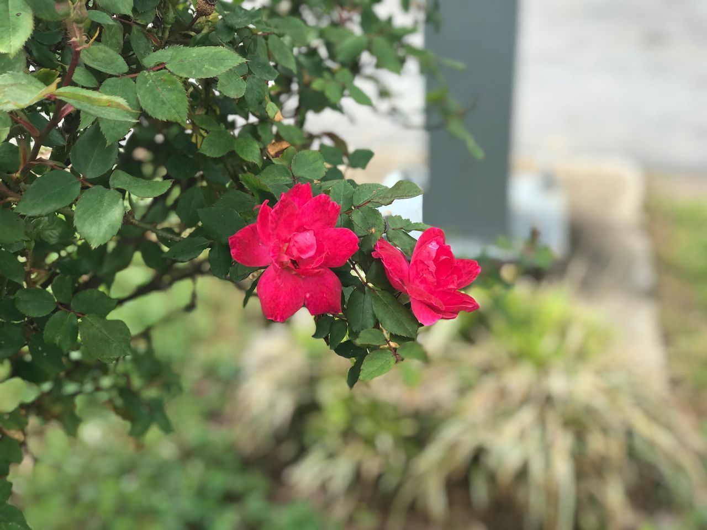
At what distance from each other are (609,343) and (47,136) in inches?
87.3

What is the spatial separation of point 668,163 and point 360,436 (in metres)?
3.12

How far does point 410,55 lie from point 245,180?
0.59 meters

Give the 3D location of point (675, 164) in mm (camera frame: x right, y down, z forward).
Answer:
(1984, -617, 4398)

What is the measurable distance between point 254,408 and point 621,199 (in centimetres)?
237

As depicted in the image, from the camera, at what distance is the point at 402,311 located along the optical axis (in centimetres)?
49

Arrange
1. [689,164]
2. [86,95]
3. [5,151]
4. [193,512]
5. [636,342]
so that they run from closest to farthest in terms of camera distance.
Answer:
1. [86,95]
2. [5,151]
3. [193,512]
4. [636,342]
5. [689,164]

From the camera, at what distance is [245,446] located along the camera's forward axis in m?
2.36

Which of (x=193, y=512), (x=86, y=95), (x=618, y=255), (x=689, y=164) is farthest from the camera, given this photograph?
(x=689, y=164)

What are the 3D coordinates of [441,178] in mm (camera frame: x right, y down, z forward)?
(283, -279, 2295)

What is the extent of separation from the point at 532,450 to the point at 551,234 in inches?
48.0

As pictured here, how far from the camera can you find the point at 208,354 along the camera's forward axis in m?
2.73

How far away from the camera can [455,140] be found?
6.85 ft

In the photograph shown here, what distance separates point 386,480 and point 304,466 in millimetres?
268

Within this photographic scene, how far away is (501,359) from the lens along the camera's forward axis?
232 cm

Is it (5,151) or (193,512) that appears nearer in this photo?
(5,151)

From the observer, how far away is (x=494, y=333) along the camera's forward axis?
2406 mm

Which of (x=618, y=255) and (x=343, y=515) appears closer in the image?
(x=343, y=515)

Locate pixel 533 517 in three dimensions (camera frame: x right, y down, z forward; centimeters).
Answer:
(52, 73, 206)

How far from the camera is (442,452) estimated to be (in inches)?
83.5

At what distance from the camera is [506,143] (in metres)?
2.22

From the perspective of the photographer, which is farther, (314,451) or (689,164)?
(689,164)

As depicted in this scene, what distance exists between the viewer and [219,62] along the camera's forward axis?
48cm
